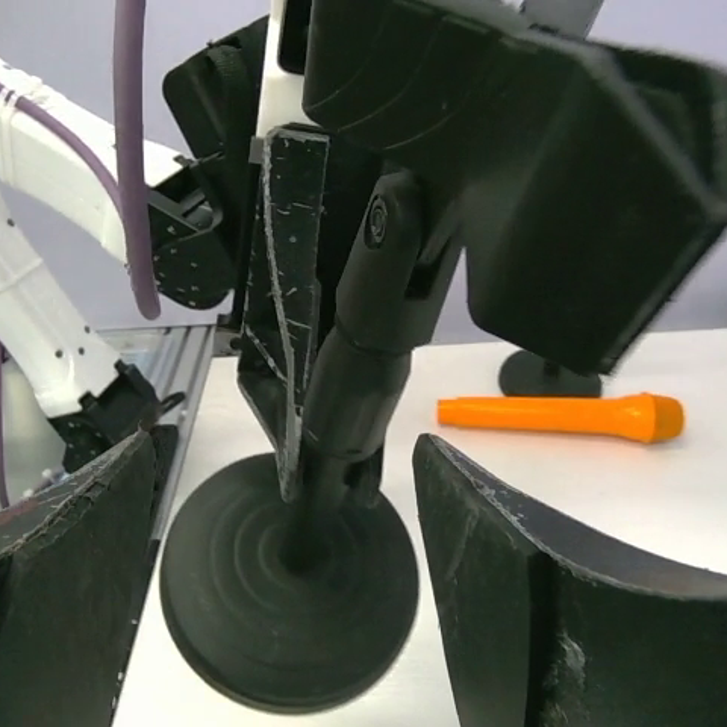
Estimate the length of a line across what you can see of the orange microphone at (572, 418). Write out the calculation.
Actual span: about 23.0 cm
Opposite edges: (438, 418), (683, 418)
Apparent span = 683 - 438 = 245 px
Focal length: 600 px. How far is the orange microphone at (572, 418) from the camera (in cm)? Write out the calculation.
Depth = focal length * actual span / apparent span = 600 * 23.0 / 245 = 56.3 cm
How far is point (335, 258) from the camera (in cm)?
21.0
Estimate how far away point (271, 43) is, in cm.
21.5
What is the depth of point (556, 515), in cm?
9.5
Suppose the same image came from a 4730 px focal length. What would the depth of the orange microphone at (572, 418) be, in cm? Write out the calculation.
Depth = focal length * actual span / apparent span = 4730 * 23.0 / 245 = 444.0 cm
